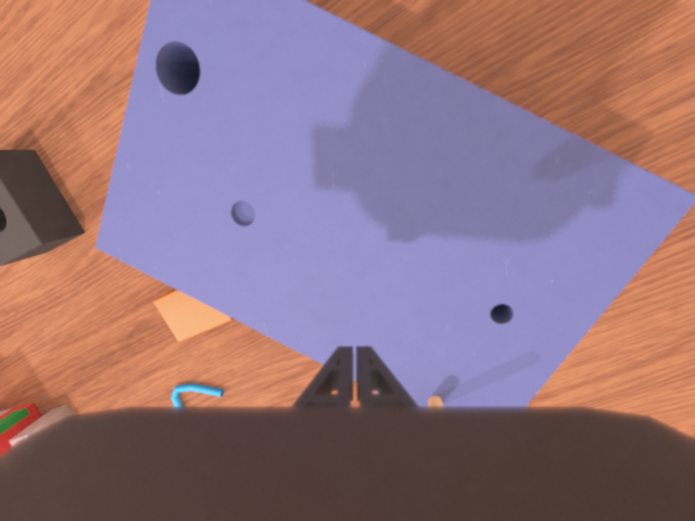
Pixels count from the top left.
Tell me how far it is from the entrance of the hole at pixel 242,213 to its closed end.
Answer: 0.003m.
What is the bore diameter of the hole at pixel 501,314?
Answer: 0.009m.
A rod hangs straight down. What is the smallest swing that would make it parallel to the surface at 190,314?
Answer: 90°.
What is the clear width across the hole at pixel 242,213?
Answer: 0.011m.
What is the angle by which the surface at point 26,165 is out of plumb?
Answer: 0°.
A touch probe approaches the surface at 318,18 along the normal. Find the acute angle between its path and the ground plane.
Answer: 90°.
